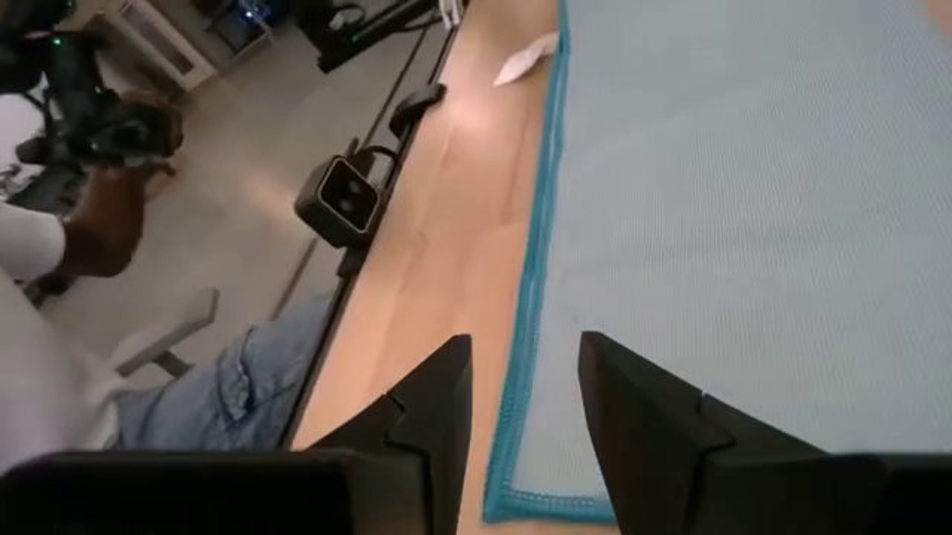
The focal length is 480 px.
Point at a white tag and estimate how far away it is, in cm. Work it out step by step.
Pixel: (521, 64)
Edges: (494, 81), (557, 39)
Span in pixels = sqrt((557 - 494)**2 + (81 - 39)**2) = 76 px
Actual span ~ 5.8 cm
Distance from the camera = focal length * actual span / span in pixels = 480 * 5.8 / 76 = 36.6 cm
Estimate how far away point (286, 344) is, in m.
0.642
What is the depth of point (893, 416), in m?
0.126
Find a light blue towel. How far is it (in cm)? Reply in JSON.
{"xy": [741, 237], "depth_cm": 18.3}
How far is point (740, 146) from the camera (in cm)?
21.1
